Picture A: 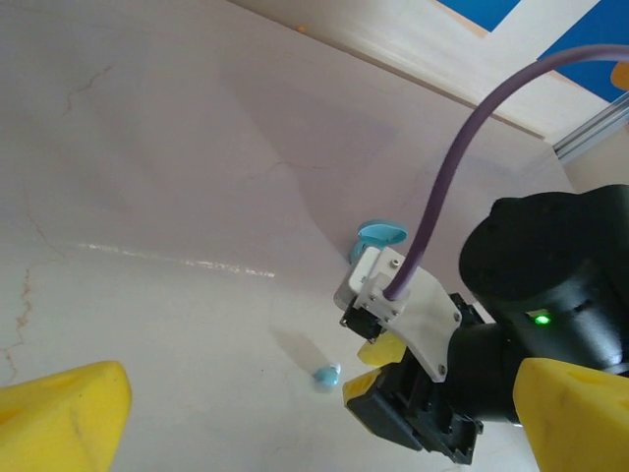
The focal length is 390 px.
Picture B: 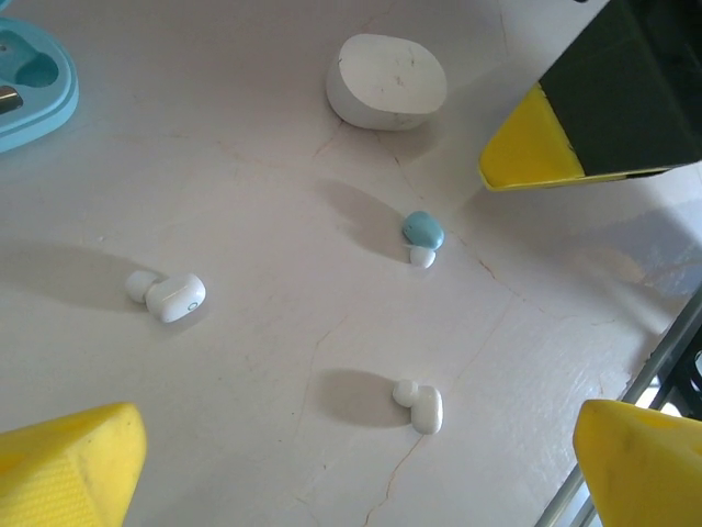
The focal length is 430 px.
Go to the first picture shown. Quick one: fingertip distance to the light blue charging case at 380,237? I estimate 0.364 metres.
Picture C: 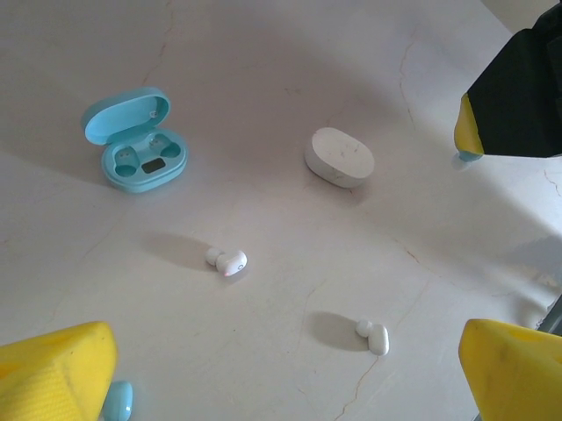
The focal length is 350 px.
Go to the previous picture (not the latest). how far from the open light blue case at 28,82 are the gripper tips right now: Looks like 0.161 metres.
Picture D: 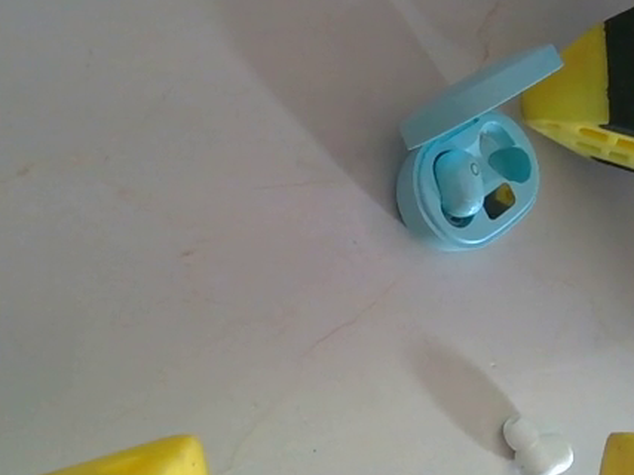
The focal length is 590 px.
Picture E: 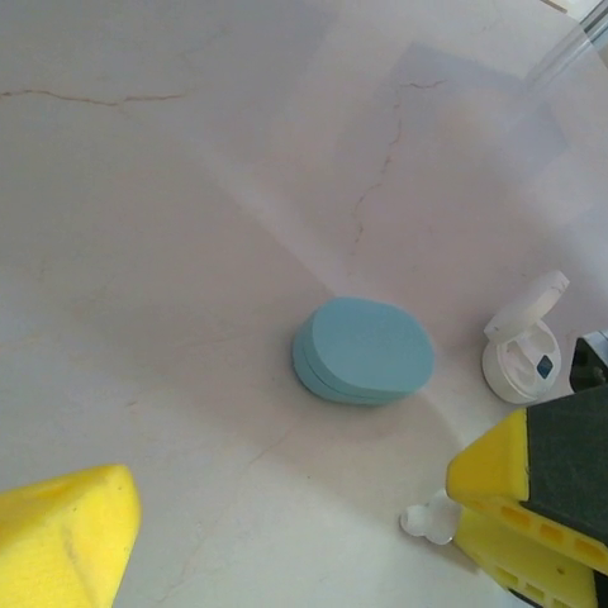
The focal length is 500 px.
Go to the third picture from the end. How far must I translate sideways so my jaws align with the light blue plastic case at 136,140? For the light blue plastic case at 136,140: 0.105 metres to the left.
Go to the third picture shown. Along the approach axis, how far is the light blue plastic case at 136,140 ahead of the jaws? I'd say 0.171 metres.
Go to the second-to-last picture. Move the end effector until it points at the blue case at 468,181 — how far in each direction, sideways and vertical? Needs 0.021 metres to the right and 0.012 metres up to point at the blue case at 468,181.
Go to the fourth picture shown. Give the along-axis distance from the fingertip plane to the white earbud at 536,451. 0.080 metres along the approach axis.
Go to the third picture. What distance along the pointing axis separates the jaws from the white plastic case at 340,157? Around 0.205 metres to go.
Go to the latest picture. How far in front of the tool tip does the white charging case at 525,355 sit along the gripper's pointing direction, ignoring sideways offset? About 0.159 metres.
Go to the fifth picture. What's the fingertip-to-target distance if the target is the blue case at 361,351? I'd put it at 0.103 metres.
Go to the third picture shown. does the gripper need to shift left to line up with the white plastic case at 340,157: No
